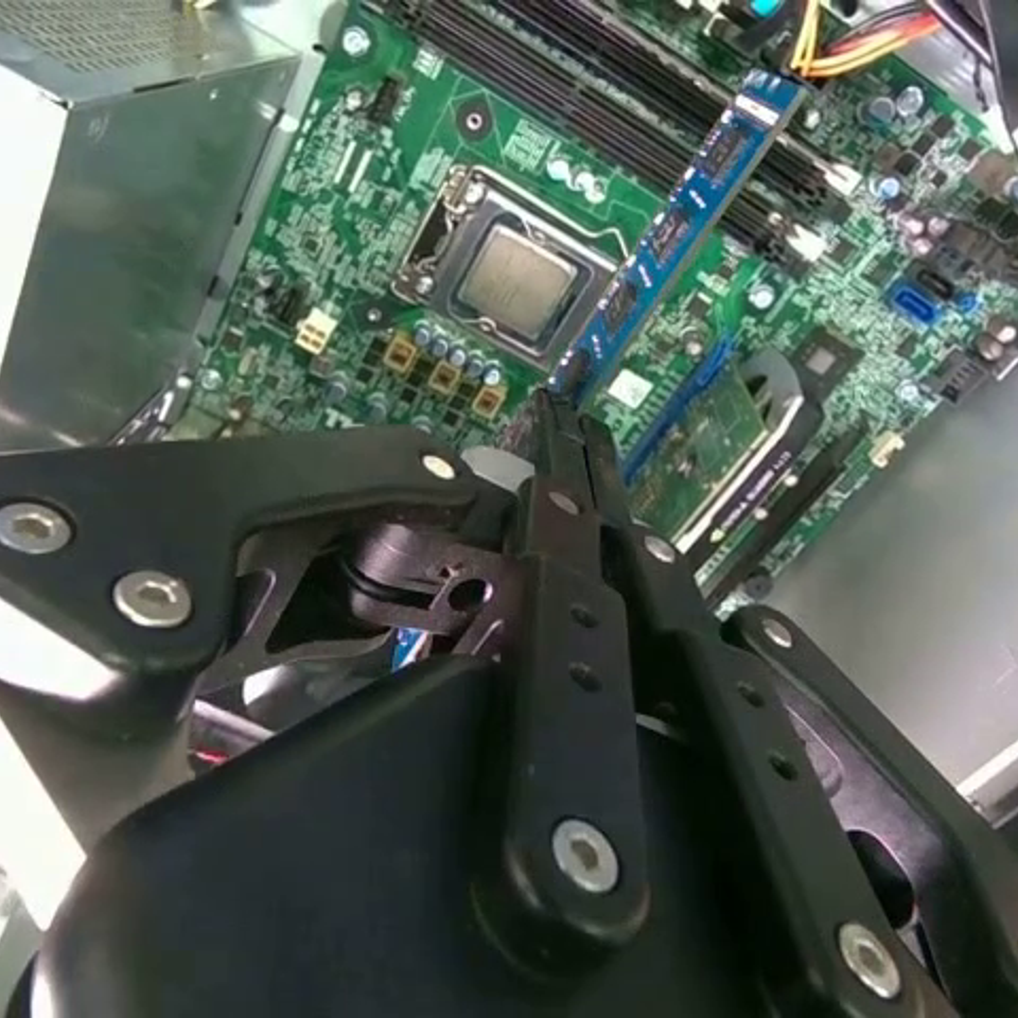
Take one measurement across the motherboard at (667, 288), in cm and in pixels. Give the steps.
True span ≈ 25.3 cm
Opposite edges: (281, 168), (976, 385)
Apparent span = √((976 - 281)² + (385 - 168)²) = 728 px
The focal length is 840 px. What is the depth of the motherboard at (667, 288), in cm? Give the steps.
Depth = focal length · true span / apparent span = 840 · 25.3 / 728 = 29.2 cm
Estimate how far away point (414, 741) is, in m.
0.077
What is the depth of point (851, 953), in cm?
6.7
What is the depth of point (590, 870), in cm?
6.4
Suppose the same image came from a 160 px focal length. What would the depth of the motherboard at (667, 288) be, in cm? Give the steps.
Depth = focal length · true span / apparent span = 160 · 25.3 / 728 = 5.6 cm
